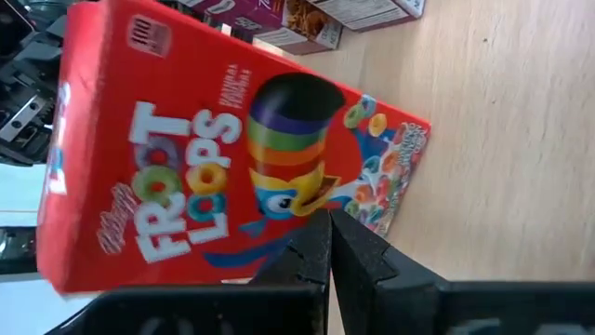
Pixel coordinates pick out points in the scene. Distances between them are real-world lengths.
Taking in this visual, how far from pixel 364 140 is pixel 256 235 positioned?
52 millimetres

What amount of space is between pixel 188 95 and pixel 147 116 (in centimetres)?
1.1

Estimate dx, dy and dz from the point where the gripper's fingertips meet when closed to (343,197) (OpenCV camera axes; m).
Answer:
(0.006, -0.007, 0.007)

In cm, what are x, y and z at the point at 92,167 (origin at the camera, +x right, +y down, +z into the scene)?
(-4.7, 0.0, 6.7)

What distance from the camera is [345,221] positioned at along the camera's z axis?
0.299 ft

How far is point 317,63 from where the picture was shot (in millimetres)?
204

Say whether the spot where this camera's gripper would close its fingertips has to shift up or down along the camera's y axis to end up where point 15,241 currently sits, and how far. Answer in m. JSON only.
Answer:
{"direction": "down", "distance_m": 0.559}

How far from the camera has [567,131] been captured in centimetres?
9.7

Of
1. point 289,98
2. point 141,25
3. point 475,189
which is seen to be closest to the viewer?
point 141,25

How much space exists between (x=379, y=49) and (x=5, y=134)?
28.7cm

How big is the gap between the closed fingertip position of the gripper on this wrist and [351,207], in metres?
0.01

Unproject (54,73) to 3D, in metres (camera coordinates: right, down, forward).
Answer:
(-0.206, -0.079, 0.250)

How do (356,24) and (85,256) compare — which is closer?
(85,256)

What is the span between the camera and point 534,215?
10.1cm

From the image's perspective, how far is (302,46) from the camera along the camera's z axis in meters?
0.19

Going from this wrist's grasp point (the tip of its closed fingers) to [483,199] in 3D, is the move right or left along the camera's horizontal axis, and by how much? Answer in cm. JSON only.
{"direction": "right", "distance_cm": 5.9}

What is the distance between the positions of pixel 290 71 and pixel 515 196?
0.294 ft

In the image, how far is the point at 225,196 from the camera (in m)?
0.09

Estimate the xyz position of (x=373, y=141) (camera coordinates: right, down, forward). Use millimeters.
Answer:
(28, -10, 115)

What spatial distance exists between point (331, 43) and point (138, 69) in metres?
0.14

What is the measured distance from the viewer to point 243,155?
89 millimetres

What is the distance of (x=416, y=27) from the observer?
0.483ft

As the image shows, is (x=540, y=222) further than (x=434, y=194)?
No

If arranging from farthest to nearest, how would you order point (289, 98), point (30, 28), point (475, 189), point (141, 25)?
point (30, 28), point (475, 189), point (289, 98), point (141, 25)

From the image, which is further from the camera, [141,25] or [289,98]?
[289,98]

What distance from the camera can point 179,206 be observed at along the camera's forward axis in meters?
0.08

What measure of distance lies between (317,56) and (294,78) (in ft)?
0.41
